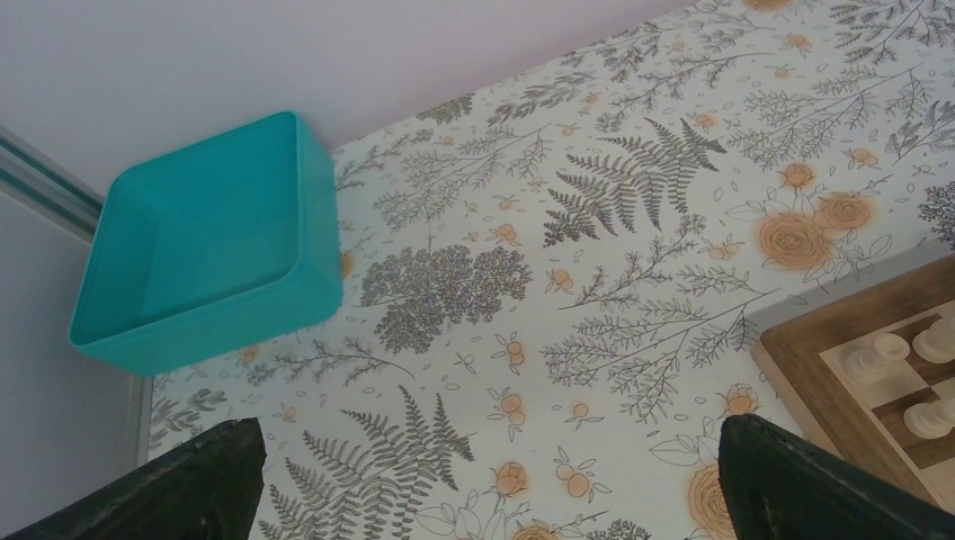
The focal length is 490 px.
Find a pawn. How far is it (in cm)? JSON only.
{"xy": [866, 362], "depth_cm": 23.7}
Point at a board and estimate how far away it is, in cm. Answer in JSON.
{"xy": [847, 411], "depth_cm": 23.9}
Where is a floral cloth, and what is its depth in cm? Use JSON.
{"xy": [685, 179], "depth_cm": 35.9}
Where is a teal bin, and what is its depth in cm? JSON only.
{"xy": [213, 275], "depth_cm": 41.7}
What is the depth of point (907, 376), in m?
0.24
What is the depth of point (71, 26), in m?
0.34
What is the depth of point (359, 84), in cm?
44.3
